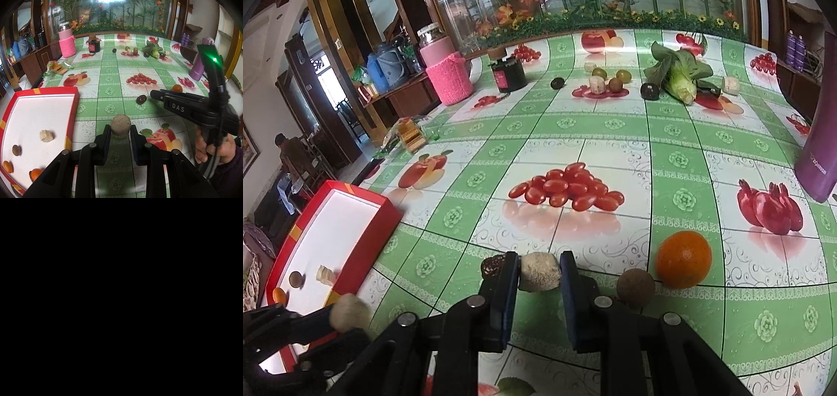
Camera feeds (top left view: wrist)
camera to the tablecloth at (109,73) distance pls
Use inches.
It's roughly 11.0 inches from the lens.
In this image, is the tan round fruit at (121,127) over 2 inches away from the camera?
Yep
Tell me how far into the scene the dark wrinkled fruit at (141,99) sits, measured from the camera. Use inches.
It's 7.9 inches away.
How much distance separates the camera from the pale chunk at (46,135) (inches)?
Estimated at 4.5 inches.
